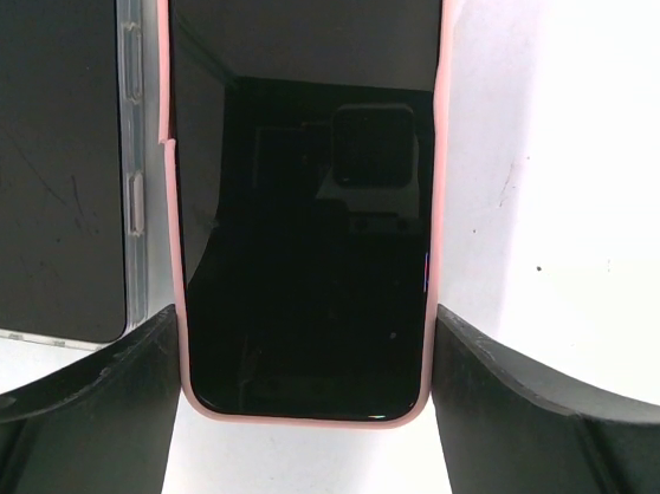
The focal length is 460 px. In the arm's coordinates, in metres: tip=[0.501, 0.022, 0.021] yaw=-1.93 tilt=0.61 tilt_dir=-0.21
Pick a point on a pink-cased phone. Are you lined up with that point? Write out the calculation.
Pink-cased phone: pixel (167, 141)
Where the gripper would land if it went straight down: (309, 303)
Error right in the picture ≈ -0.035 m
Error up in the picture ≈ 0.052 m
Picture right, in the arm's axes = (cos(yaw), sin(yaw)) = (cos(-1.93), sin(-1.93)) = (-0.352, -0.936)
Picture up, in the arm's axes = (-sin(yaw), cos(yaw)) = (0.936, -0.352)
Move = error right × picture right + error up × picture up = -0.035 × (-0.352, -0.936) + 0.052 × (0.936, -0.352) = (0.061, 0.014) m
Target = tip + move = (0.501, 0.022) + (0.061, 0.014) = (0.562, 0.036) m
Distance to move = √(0.061² + 0.014²) = 0.063 m
Lined up (within 0.02 m)? 0.063 ≥ 0.02, so no
